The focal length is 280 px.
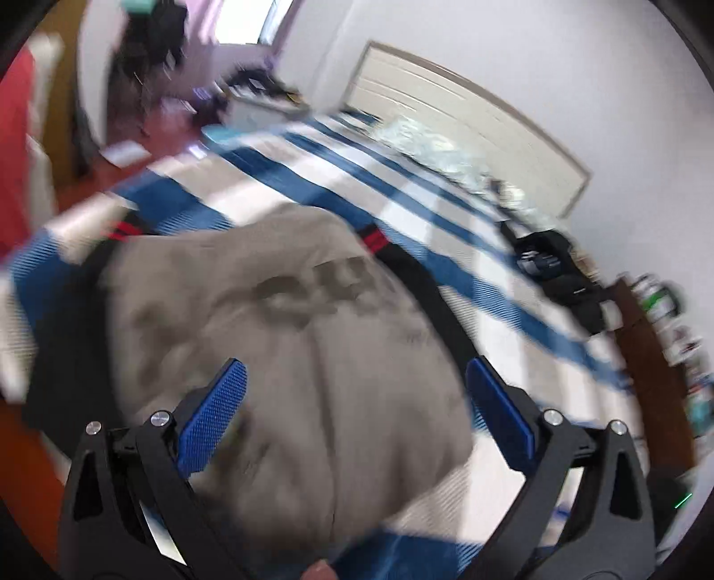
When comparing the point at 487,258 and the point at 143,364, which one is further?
the point at 487,258

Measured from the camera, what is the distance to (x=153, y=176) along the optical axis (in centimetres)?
43.0

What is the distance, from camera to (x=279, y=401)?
6.45 inches

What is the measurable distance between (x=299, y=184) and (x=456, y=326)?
1.509 ft

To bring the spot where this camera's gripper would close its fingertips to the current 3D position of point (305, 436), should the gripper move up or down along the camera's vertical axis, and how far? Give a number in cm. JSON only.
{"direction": "down", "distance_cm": 5.7}

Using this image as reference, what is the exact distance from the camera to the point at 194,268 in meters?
0.20

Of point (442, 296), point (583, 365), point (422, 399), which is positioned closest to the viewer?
point (422, 399)

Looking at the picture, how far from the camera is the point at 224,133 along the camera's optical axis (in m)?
1.34

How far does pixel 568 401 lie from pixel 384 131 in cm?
135.5

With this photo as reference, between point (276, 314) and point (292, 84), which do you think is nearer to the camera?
point (276, 314)

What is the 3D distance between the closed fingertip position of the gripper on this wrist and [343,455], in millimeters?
75

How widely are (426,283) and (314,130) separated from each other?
87.4 cm

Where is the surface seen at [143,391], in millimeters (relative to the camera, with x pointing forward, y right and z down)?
(143, -147, 72)

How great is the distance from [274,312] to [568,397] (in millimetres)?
615

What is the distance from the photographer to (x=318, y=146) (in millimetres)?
832

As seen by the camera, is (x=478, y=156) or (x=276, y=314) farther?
(x=478, y=156)

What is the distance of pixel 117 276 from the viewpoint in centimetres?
16.8

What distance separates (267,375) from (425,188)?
0.95 meters

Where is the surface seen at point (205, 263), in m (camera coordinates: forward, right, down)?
(0.208, -0.124, -0.022)

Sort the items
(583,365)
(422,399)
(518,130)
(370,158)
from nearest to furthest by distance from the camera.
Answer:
(422,399)
(583,365)
(370,158)
(518,130)

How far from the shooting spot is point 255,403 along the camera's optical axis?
0.16 metres

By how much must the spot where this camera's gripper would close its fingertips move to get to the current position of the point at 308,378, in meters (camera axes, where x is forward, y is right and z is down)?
(0.043, -0.030, 0.024)

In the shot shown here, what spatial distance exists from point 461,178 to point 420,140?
0.29 metres

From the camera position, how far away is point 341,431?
157 mm

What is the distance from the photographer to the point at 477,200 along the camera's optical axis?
3.754 ft

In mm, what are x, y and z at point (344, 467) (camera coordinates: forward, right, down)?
(150, -6, 114)

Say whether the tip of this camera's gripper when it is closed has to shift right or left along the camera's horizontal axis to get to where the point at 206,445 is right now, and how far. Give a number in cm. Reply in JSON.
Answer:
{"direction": "left", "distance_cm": 4.7}
